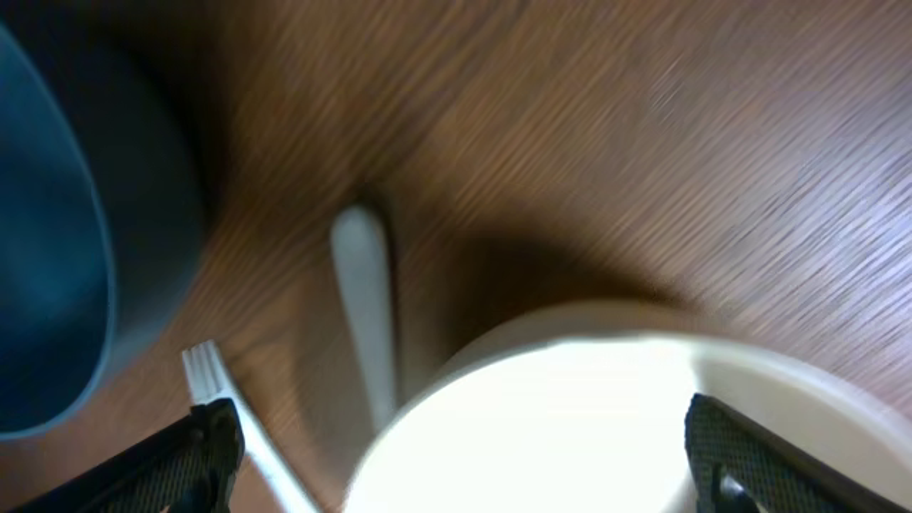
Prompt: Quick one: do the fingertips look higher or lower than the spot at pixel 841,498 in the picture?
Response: higher

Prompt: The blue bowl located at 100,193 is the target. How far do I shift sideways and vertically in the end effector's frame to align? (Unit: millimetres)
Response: 97 mm to the left / 34 mm up

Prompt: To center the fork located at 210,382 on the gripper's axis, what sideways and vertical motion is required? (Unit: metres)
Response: 0.115 m to the left / 0.075 m down

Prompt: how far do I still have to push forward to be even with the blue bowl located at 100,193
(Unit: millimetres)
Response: ~49 mm

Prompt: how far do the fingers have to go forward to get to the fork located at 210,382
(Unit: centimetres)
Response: ~10.1 cm

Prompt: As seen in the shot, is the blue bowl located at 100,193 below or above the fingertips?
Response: above

